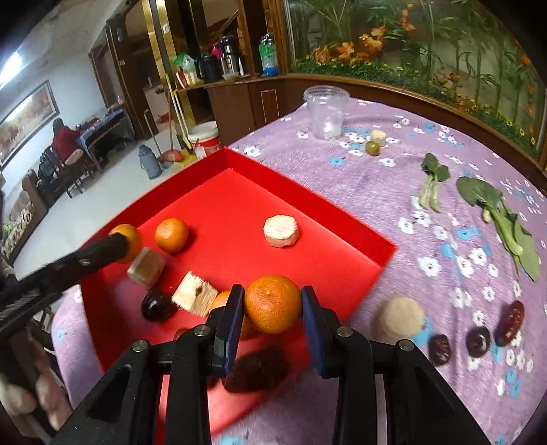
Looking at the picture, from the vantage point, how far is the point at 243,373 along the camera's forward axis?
107 mm

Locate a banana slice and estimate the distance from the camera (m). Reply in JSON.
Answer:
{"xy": [281, 231], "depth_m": 0.178}

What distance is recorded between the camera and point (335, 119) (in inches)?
11.71

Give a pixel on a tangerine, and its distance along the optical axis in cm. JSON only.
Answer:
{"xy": [272, 303], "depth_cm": 10.3}

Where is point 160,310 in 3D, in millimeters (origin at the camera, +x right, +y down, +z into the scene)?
(-86, 58, 142)

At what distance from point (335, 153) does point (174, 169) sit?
6.458ft

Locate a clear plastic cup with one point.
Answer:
(327,111)

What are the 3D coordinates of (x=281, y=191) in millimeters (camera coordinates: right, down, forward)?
(12, -47, 215)

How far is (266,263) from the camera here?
0.588ft

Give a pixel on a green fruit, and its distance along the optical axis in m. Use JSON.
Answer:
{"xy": [373, 148], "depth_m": 0.272}

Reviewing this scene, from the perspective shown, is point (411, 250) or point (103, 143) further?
point (103, 143)

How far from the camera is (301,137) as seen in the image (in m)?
0.332

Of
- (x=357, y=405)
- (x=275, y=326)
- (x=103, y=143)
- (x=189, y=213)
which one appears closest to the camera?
(x=357, y=405)

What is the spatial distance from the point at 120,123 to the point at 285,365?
3.849 metres

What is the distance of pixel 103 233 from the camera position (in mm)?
185

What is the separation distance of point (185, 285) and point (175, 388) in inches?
3.81

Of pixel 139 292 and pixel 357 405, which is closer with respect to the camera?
pixel 357 405

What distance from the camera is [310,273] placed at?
6.67 inches

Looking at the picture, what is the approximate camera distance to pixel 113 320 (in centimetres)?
14.9

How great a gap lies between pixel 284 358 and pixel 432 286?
0.472ft

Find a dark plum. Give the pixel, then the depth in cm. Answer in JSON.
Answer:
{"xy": [157, 305], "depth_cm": 14.1}

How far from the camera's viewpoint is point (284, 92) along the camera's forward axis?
1.164 meters
